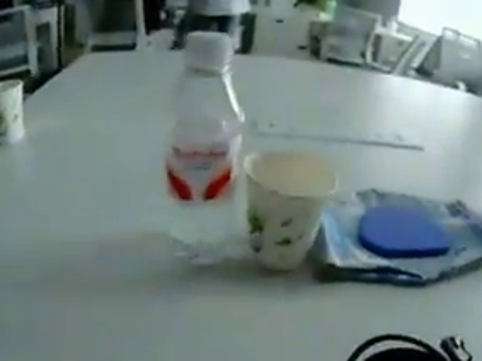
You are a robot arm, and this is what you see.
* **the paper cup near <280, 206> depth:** 10.0 inches.
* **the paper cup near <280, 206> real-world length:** 3.8 inches.
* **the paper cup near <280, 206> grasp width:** 2.2 inches.
